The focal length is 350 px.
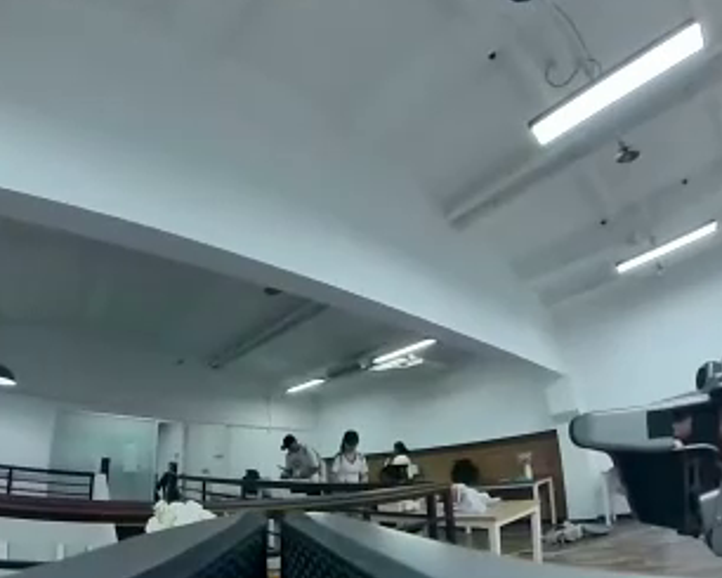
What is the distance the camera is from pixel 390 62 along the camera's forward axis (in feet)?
8.694

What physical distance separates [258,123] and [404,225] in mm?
1458

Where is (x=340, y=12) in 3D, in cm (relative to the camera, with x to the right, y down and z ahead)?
(-4.6, -193.9, 226.2)

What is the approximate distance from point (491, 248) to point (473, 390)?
8.415 feet

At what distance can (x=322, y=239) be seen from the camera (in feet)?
7.341

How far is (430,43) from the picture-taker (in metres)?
2.551

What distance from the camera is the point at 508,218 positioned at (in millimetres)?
4147

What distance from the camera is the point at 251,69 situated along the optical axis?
2.486m

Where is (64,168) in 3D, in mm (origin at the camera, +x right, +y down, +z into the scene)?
(-1263, -592, 1220)

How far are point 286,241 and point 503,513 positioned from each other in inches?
91.11

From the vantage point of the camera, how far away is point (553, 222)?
4.287 metres

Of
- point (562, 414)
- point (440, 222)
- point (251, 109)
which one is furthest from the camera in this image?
point (562, 414)

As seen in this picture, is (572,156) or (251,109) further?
(572,156)

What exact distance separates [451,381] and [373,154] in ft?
14.034

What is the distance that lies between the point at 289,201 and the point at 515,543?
185.78 inches

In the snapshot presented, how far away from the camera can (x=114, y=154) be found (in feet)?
4.724

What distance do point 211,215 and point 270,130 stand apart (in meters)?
1.025

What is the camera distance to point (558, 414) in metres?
4.977

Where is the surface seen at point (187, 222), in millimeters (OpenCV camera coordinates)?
(-808, -337, 1567)

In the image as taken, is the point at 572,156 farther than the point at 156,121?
Yes

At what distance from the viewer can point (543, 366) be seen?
4.370 meters

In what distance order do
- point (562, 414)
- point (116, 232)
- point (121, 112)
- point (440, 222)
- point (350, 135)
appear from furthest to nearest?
point (562, 414) → point (440, 222) → point (350, 135) → point (121, 112) → point (116, 232)
